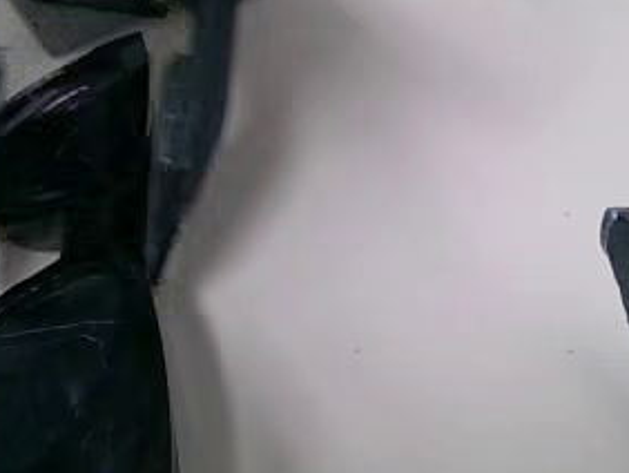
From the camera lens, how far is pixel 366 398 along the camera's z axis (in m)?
0.203

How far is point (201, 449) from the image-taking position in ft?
0.629

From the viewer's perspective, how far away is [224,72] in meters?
0.209

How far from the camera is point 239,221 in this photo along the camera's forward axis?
0.758 feet

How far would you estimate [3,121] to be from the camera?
21.3 centimetres

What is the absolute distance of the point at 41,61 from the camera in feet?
0.835

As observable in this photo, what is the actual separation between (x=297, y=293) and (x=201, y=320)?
2.5 centimetres

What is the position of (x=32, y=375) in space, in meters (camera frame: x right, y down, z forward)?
(-0.056, 0.028, 0.172)

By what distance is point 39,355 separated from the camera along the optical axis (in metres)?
0.174

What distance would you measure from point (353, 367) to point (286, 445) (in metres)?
0.025

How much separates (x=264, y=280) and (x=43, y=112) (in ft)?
0.227

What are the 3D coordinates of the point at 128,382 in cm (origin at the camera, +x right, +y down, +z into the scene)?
(-3.6, 2.9, 17.1)

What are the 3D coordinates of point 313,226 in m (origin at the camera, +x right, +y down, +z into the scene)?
(-0.001, -0.003, 0.233)

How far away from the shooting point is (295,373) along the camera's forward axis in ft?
0.673

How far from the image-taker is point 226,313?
21.3cm
